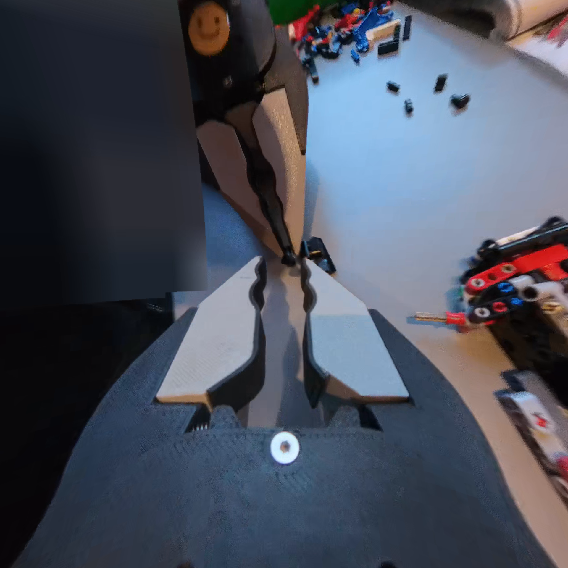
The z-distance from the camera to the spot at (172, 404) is 0.062 meters.
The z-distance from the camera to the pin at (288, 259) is 0.163 meters.
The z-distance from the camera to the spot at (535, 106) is 0.189 meters.
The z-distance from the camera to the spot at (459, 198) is 0.176 meters.
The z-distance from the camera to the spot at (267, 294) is 0.190 meters.
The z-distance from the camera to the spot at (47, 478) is 0.157 meters.
